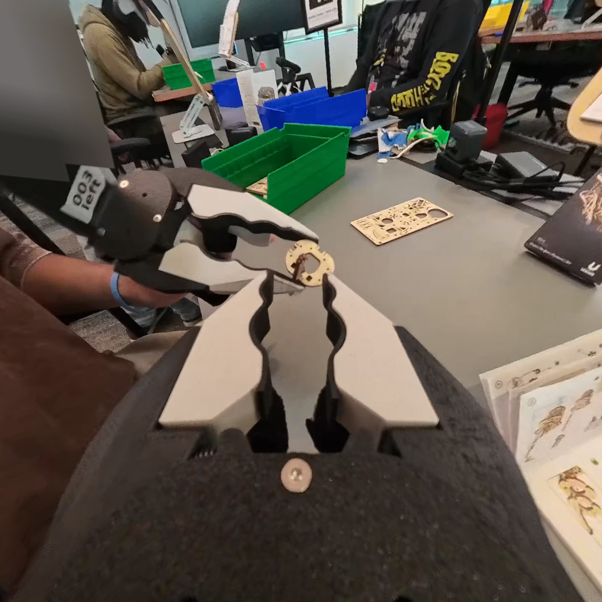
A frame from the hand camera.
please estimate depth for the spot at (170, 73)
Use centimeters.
143.1cm
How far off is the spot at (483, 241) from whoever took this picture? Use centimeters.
41.1cm
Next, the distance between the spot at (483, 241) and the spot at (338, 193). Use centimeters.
31.3cm
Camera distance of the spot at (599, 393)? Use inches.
7.6in
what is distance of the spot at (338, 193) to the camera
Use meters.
0.587m
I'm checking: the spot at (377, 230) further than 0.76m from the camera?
Nope
